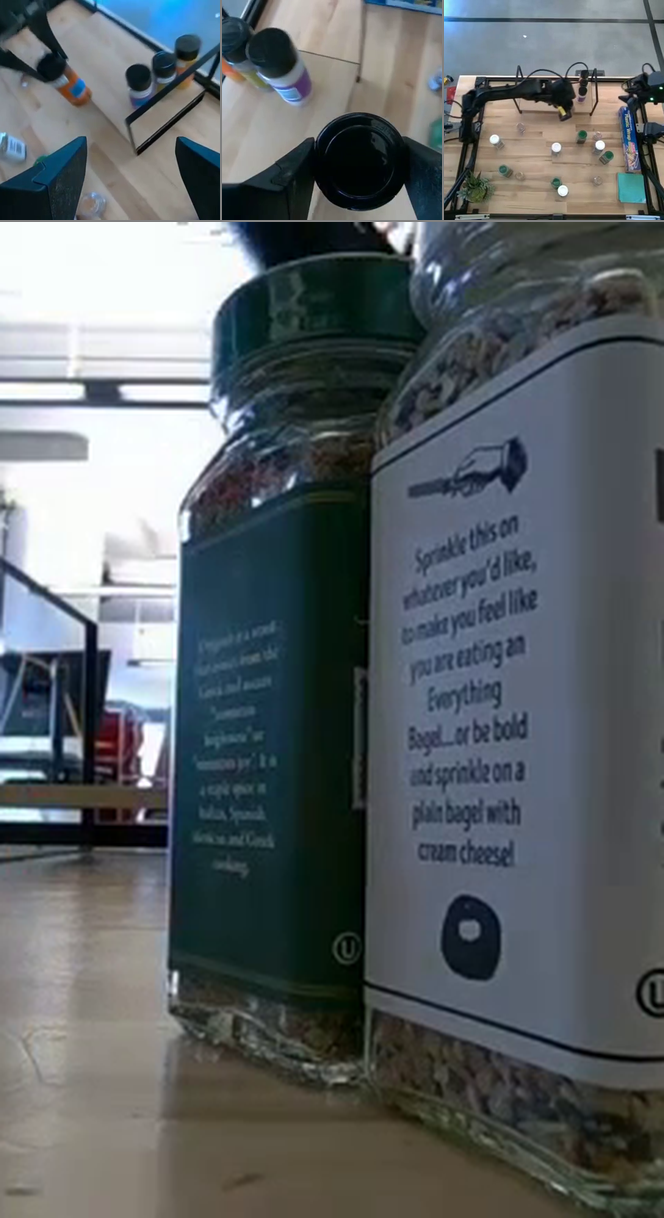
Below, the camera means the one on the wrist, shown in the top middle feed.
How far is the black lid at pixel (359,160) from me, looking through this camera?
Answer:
The camera is 8.6 cm from the black lid at pixel (359,160).
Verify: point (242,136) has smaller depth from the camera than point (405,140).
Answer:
no
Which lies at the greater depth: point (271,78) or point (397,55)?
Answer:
Point (397,55), it's more distant.
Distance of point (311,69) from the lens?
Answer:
Close to 30.4 cm.
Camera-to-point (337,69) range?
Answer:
Depth: 29.9 cm.
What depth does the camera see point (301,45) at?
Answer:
Roughly 36.8 cm from the viewpoint.
